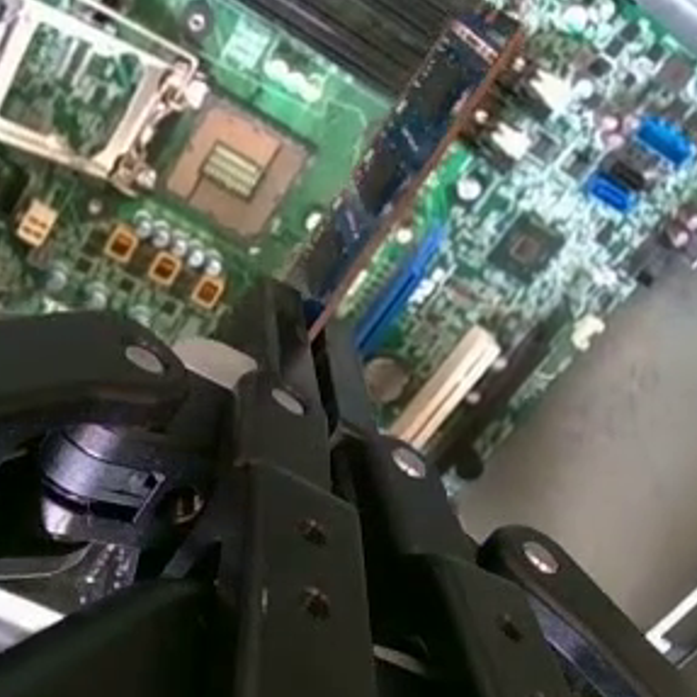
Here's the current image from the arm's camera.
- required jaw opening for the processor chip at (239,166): 3.9 centimeters.
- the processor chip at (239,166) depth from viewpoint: 34.5 centimeters.
